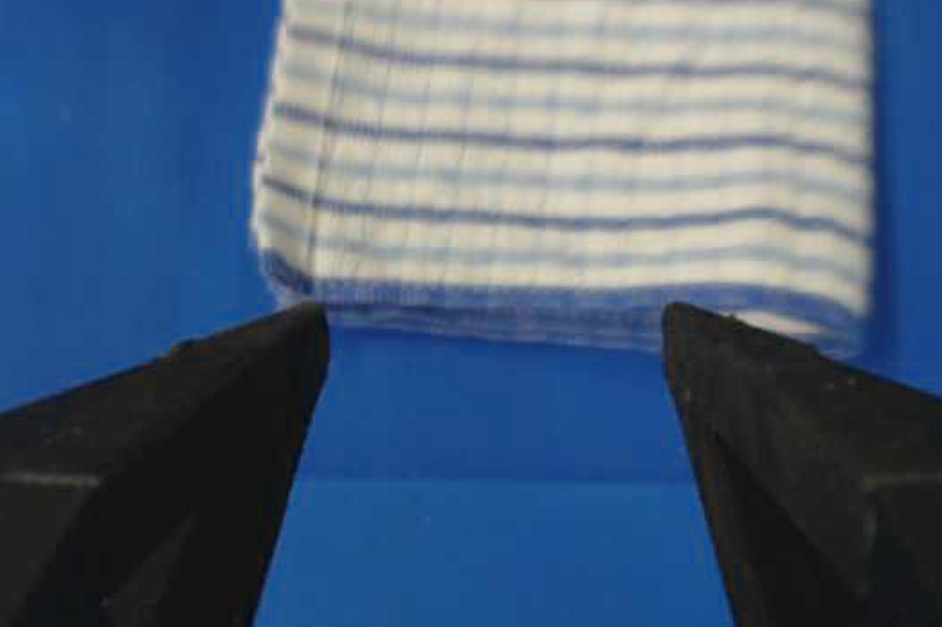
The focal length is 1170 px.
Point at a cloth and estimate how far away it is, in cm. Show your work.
Pixel: (546, 127)
Endpoints: (267, 101), (870, 149)
Size in the image = √((870 - 267)² + (149 - 101)²) = 605 px
Actual size ≈ 17.7 cm
Distance = focal length · actual size / size in the image = 1170 · 17.7 / 605 = 34.2 cm
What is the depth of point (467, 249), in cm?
33.3
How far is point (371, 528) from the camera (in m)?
0.313
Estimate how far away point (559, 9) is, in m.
0.362
